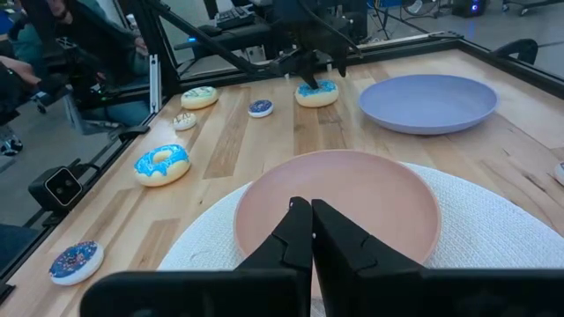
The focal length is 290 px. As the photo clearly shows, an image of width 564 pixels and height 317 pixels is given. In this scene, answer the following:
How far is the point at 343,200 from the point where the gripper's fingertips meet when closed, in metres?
0.213

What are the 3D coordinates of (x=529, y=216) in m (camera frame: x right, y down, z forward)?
(0.230, 0.050, 0.261)

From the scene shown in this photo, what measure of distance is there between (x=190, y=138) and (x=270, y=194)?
0.840ft

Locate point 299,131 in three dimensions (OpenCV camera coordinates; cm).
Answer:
(3.2, -5.0, 47.4)

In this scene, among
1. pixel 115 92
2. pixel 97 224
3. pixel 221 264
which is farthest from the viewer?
pixel 115 92

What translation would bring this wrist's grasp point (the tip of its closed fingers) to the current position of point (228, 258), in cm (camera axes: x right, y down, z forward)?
(-6.1, 7.7, 17.2)

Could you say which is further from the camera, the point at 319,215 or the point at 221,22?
the point at 221,22

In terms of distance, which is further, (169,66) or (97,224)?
(169,66)

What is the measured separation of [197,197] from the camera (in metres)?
0.374

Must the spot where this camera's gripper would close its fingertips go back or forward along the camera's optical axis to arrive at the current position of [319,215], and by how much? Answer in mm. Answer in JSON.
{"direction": "back", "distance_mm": 20}

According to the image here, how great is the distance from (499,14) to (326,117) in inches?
166.86

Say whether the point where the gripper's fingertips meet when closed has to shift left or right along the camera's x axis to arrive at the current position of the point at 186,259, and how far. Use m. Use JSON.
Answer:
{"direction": "left", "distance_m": 0.106}

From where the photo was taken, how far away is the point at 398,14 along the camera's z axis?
4.076 m

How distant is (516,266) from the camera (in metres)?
0.225

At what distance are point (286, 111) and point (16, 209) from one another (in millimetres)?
1851

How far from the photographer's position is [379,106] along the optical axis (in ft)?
1.599

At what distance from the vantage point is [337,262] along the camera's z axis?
70mm

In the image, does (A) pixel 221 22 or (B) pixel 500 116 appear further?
(A) pixel 221 22

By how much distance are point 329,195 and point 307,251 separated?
262mm

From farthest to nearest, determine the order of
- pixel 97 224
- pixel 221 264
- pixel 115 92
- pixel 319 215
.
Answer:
1. pixel 115 92
2. pixel 97 224
3. pixel 221 264
4. pixel 319 215

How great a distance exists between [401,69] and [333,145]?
33.3 centimetres

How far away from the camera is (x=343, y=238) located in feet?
0.238

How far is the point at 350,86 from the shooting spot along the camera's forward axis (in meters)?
0.596

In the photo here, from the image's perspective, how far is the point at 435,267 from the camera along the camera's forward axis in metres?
0.236

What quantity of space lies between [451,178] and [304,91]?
0.317m

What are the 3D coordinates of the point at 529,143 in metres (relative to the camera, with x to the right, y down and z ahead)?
(0.308, -0.023, 0.349)

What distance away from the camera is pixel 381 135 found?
423 mm
